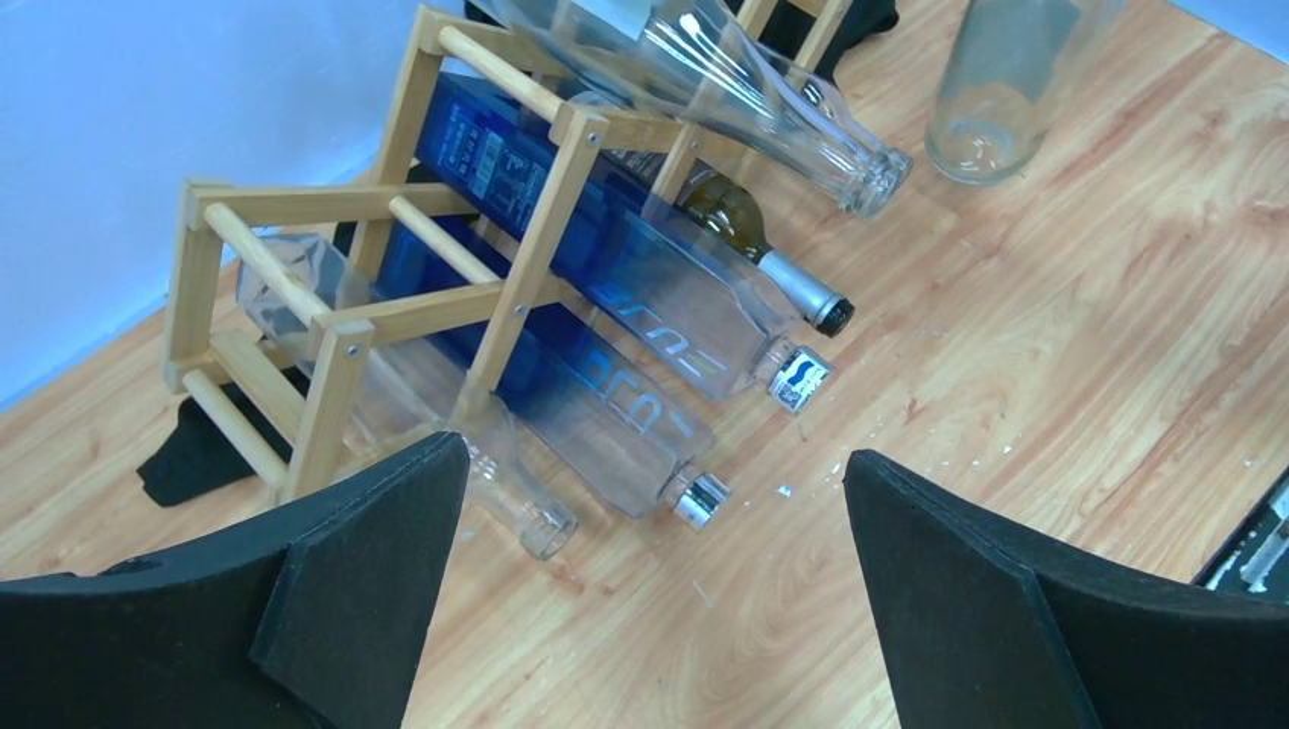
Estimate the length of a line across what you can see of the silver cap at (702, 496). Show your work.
Real span ~ 3.1 cm
Endpoints: (685, 518), (718, 479)
Apparent span = sqrt((718 - 685)**2 + (518 - 479)**2) = 51 px
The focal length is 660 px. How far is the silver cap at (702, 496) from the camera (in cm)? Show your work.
Depth = focal length * real span / apparent span = 660 * 3.1 / 51 = 40.1 cm
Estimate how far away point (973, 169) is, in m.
0.53
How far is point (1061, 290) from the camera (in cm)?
52.3
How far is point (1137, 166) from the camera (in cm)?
56.4
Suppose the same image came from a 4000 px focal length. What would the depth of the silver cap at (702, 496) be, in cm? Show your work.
Depth = focal length * real span / apparent span = 4000 * 3.1 / 51 = 243.1 cm
